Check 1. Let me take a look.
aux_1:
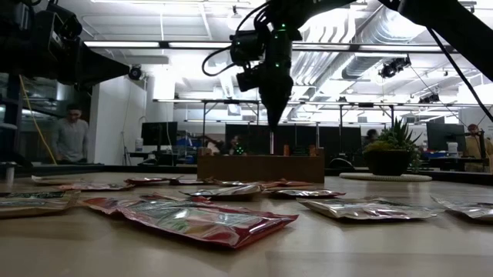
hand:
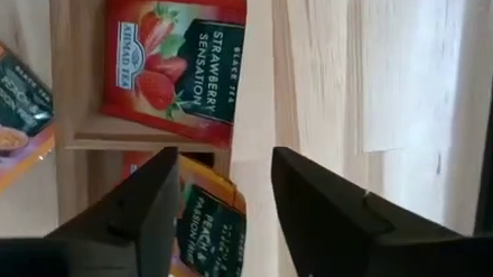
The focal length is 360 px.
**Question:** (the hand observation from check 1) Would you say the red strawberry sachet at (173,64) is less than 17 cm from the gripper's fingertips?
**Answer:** yes

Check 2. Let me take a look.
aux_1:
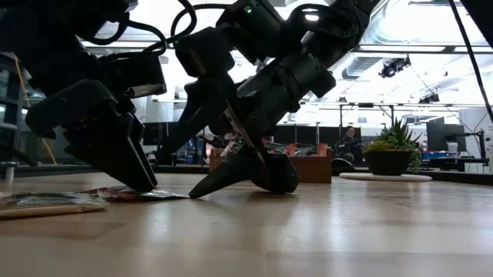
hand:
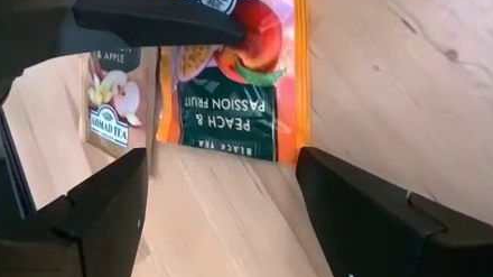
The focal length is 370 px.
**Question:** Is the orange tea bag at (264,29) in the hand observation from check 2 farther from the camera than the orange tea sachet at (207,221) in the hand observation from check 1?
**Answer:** no

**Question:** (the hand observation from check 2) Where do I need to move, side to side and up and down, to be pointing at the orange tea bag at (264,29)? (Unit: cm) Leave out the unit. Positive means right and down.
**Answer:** (1.1, -3.6)

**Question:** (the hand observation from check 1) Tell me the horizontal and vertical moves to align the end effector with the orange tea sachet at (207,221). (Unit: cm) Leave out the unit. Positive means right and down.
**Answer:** (-0.6, 5.4)

